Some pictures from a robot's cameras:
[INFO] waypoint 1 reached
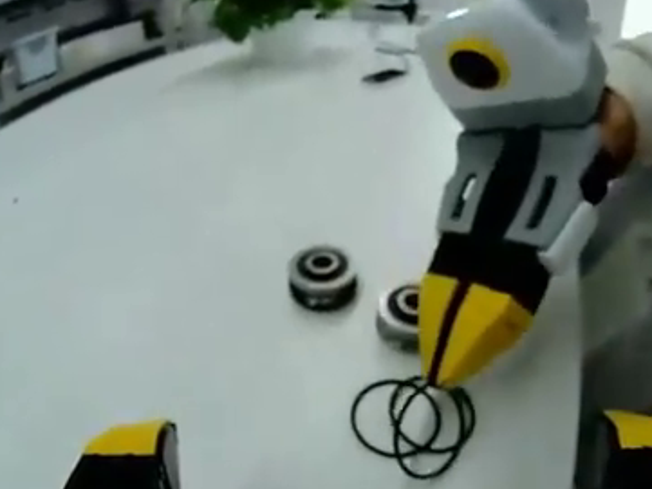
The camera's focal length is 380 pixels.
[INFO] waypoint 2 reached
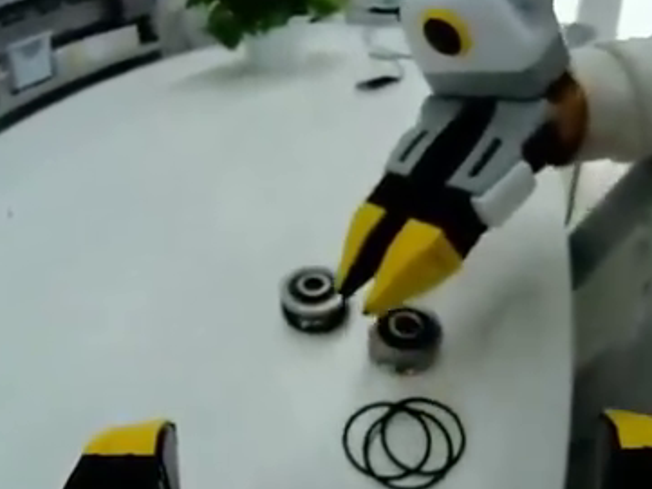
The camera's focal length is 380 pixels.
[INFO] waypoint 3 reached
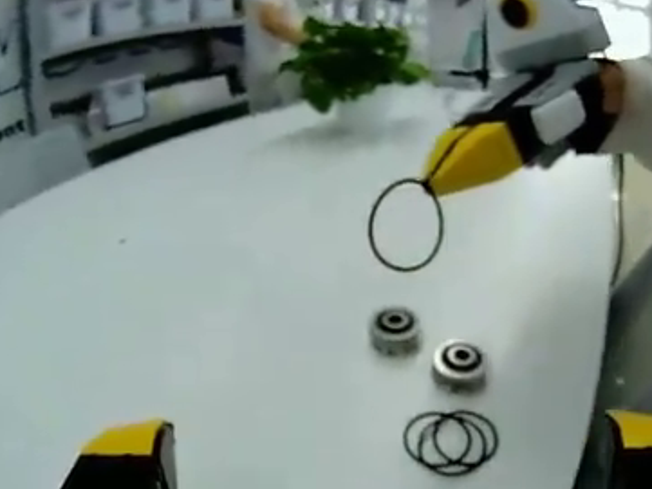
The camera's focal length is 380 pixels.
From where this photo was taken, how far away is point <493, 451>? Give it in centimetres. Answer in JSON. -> {"estimate_cm": 19.9}
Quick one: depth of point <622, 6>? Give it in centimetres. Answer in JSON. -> {"estimate_cm": 305.7}
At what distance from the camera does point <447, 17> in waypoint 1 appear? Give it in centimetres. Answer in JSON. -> {"estimate_cm": 13.8}
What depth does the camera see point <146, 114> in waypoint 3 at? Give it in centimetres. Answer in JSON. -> {"estimate_cm": 217.7}
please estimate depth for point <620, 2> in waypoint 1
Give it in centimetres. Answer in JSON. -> {"estimate_cm": 302.4}
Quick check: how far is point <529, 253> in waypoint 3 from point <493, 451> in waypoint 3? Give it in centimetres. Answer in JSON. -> {"estimate_cm": 26.6}
